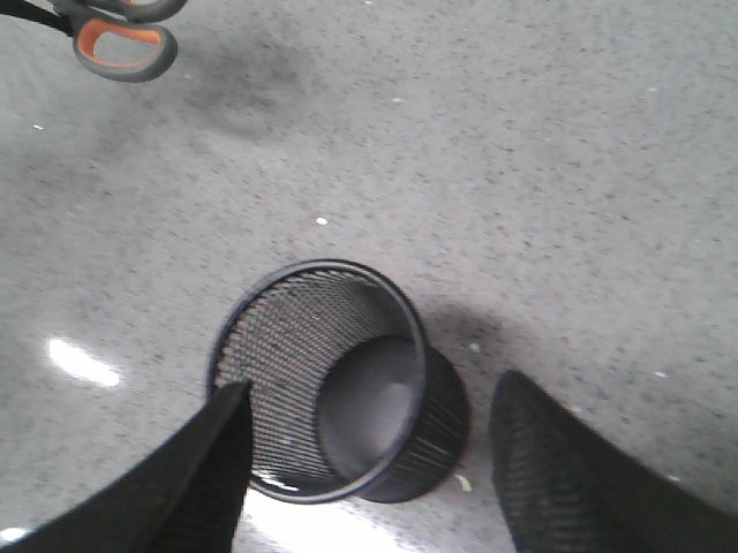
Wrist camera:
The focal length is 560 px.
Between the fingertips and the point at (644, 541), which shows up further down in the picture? The point at (644, 541)
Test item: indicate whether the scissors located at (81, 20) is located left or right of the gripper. Left
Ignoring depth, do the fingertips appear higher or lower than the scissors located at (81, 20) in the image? Lower
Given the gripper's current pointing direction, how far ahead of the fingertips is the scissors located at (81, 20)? 10.6 inches
